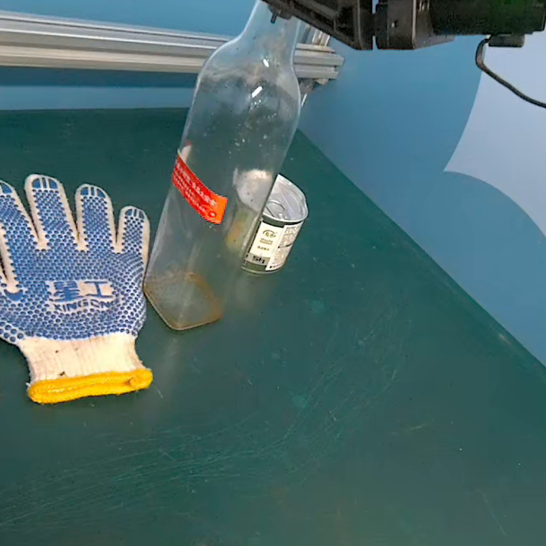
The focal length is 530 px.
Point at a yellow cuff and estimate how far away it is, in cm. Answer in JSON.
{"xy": [68, 388], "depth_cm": 33.1}
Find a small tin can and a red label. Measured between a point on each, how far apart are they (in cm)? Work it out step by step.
Small tin can: pixel (284, 217), depth: about 47.3 cm
Red label: pixel (205, 200), depth: about 34.5 cm
Difference in the image plane: about 3.7 cm
Depth difference = 47.3 - 34.5 = 12.8 cm
Total distance = sqrt(difference in the image plane^2 + depth difference^2) = sqrt(3.7^2 + 12.8^2) = 13.3 cm
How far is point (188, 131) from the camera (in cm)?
33.4
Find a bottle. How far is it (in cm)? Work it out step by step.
Location: (242, 118)
Edge pixels: (176, 154), (274, 181)
Size in pixels = sqrt((274 - 176)^2 + (181 - 154)^2) = 102 px
Physical size: about 6.5 cm
Depth = focal length * physical size / size in pixels = 530 * 6.5 / 102 = 33.8 cm
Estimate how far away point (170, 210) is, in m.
0.37
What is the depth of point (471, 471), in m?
0.46
